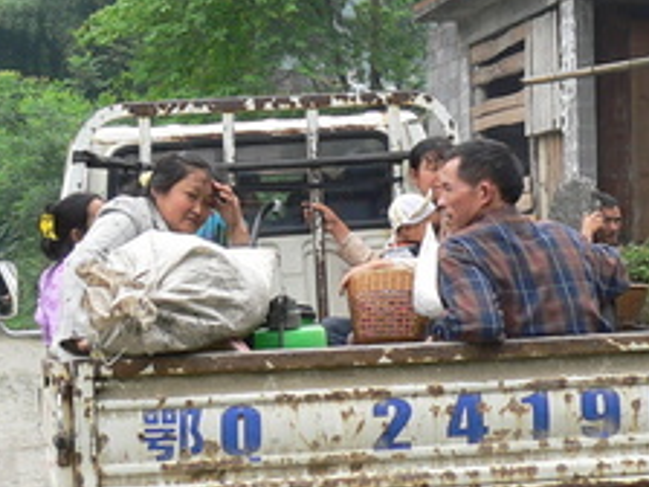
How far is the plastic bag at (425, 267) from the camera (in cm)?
423.8
